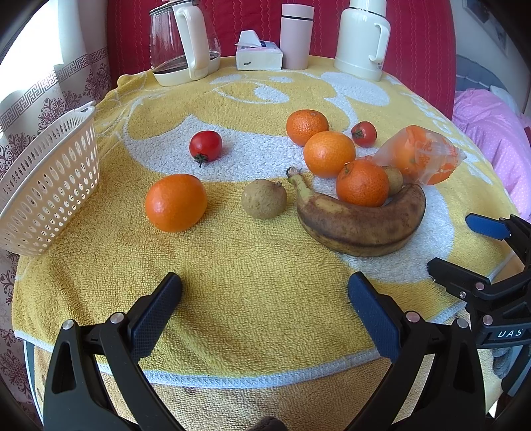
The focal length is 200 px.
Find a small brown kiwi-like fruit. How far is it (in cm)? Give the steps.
Pixel: (264, 198)
Edge pixels: (241, 195), (286, 203)
Apparent size = √((286 - 241)² + (203 - 195)²) = 46 px
True size ≈ 2.8 cm
Distance = focal length × true size / apparent size = 200 × 2.8 / 46 = 12.2 cm
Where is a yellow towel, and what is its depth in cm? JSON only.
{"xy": [264, 315], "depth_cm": 9.9}
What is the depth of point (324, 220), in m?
0.112
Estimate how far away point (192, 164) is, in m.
0.170
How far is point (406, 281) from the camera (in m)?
0.104
